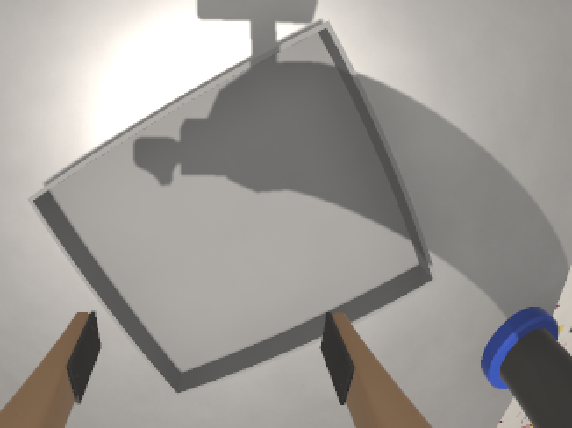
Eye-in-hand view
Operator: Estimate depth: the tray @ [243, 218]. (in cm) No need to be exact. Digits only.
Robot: 26
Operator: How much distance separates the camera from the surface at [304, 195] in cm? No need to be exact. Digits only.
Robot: 26
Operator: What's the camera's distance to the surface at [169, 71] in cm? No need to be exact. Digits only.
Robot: 23
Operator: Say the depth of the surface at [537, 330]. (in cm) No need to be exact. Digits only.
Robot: 32
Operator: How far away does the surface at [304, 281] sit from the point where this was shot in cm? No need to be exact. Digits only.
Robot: 29
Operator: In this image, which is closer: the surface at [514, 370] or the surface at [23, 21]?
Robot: surface at [23, 21]
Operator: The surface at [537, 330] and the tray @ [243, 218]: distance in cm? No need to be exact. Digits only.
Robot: 30
